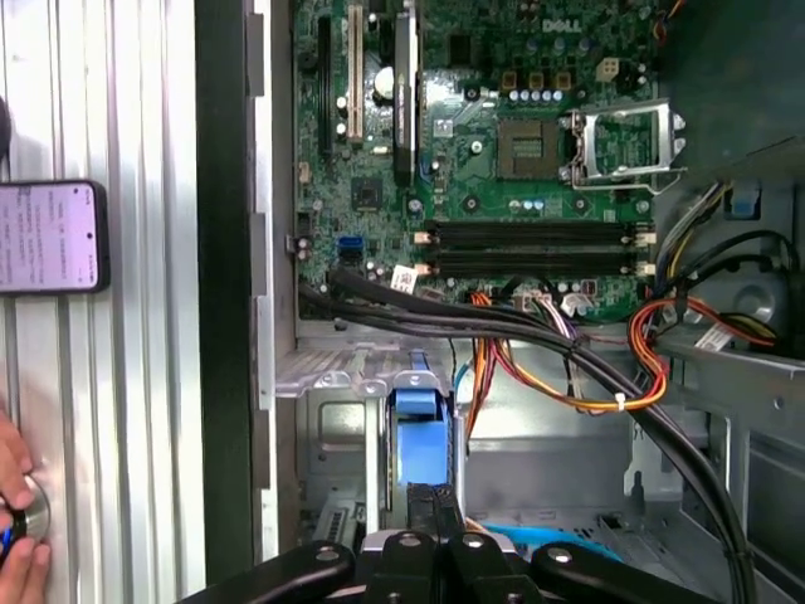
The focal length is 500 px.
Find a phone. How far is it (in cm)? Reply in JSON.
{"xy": [52, 235], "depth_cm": 34.2}
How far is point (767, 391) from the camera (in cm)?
23.3
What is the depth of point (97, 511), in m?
0.364
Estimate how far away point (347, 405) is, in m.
0.360
